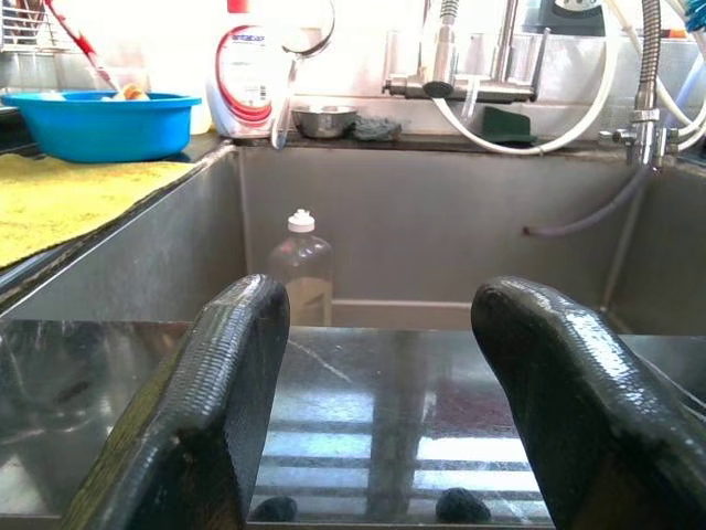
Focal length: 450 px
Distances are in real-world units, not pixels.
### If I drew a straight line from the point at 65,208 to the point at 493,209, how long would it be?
Straight-line distance, the point at 65,208 to the point at 493,209: 0.465 meters.

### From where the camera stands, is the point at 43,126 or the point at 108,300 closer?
Of the point at 43,126 and the point at 108,300, the shallower in depth is the point at 108,300.

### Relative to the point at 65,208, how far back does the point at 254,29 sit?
Along the optical axis, the point at 254,29 is offset behind the point at 65,208 by 0.219 meters.

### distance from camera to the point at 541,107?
From the lens, the point at 541,107 is about 0.574 meters away.

